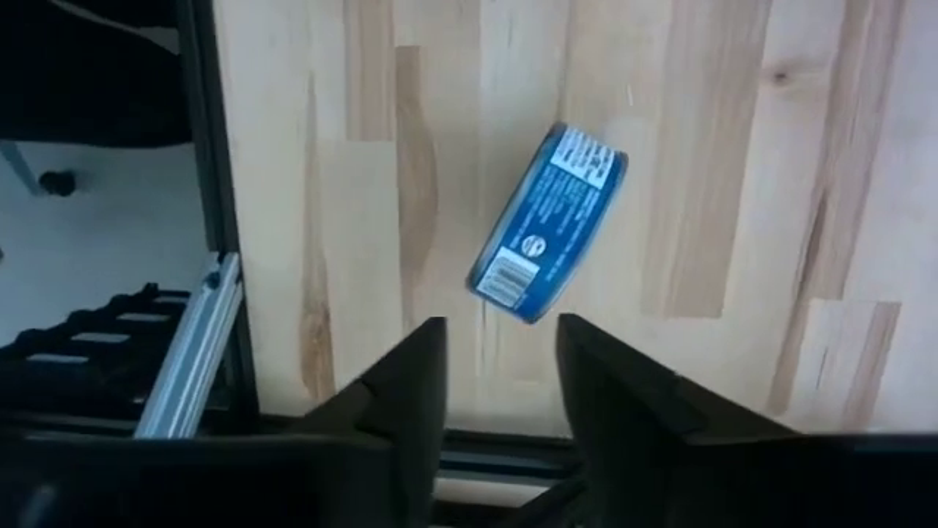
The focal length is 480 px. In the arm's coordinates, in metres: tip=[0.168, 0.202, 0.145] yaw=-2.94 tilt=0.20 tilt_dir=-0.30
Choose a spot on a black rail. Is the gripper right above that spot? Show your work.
Black rail: pixel (205, 175)
Going straight down, the gripper lands at: (529, 264)
Offset right in the image ≈ -0.187 m
Offset up in the image ≈ 0.023 m
Image right, in the arm's axes = (cos(yaw), sin(yaw)) = (cos(-2.94), sin(-2.94)) = (-0.980, -0.200)
Image up, in the arm's axes = (-sin(yaw), cos(yaw)) = (0.200, -0.980)
Move = offset right × image right + offset up × image up = -0.187 × (-0.980, -0.200) + 0.023 × (0.200, -0.980) = (0.188, 0.015) m
Target = tip + move = (0.168, 0.202) + (0.188, 0.015) = (0.356, 0.217) m
Distance to move = √(0.188² + 0.015²) = 0.189 m
Lined up (within 0.02 m)? 0.189 ≥ 0.02, so no
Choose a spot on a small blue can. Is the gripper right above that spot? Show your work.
Small blue can: pixel (545, 222)
Going straight down, the gripper lands at: (529, 264)
Offset right in the image ≈ 0.005 m
Offset up in the image ≈ 0.015 m
Image right, in the arm's axes = (cos(yaw), sin(yaw)) = (cos(-2.94), sin(-2.94)) = (-0.980, -0.200)
Image up, in the arm's axes = (-sin(yaw), cos(yaw)) = (0.200, -0.980)
Move = offset right × image right + offset up × image up = 0.005 × (-0.980, -0.200) + 0.015 × (0.200, -0.980) = (-0.002, -0.016) m
Target = tip + move = (0.168, 0.202) + (-0.002, -0.016) = (0.166, 0.186) m
Distance to move = √((-0.002)² + (-0.016)²) = 0.016 m
Lined up (within 0.02 m)? 0.016 < 0.02, so yes
